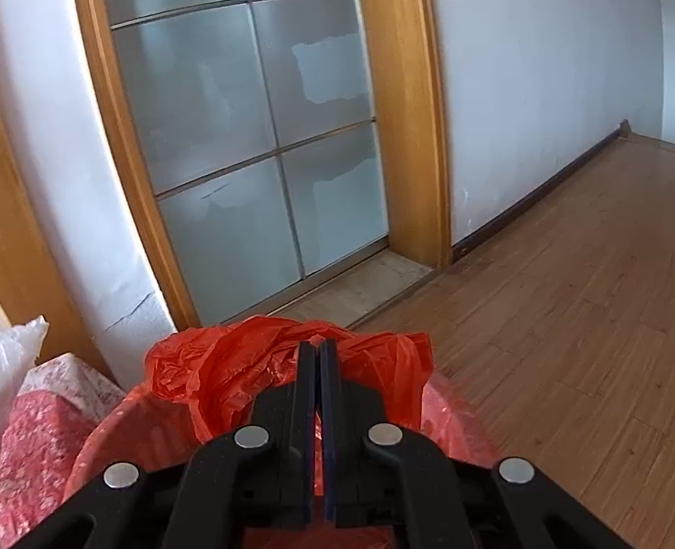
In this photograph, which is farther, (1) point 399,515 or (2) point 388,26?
(2) point 388,26

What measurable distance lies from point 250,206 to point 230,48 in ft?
1.70

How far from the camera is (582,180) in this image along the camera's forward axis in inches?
86.59

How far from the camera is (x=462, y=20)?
48.93 inches

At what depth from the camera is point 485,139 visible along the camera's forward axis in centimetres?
153.7

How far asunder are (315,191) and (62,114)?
3.143 ft

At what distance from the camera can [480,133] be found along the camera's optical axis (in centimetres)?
150.3

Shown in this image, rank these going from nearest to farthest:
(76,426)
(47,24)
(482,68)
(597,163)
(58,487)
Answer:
(58,487)
(76,426)
(47,24)
(482,68)
(597,163)

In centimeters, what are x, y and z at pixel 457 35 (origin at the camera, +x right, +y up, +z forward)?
(42.9, 82.0, 125.1)

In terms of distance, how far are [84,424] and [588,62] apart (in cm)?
283.9

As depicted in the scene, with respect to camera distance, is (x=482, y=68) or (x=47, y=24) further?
(x=482, y=68)

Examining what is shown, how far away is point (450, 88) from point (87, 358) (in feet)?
4.49

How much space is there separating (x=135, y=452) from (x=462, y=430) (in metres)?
0.24

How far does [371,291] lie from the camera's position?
62.22 inches

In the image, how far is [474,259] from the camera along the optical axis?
65.90 inches

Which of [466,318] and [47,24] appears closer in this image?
[47,24]

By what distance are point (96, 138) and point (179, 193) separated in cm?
47.1

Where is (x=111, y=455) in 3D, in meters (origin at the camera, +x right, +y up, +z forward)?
(-0.167, -0.139, 0.261)

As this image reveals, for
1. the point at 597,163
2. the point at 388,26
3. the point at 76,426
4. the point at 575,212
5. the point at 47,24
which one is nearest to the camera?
the point at 76,426

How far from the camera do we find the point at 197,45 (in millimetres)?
1039

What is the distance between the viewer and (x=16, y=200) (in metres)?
0.64

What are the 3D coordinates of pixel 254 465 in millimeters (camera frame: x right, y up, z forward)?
(-16, -38, 76)

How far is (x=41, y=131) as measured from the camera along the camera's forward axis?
25.12 inches
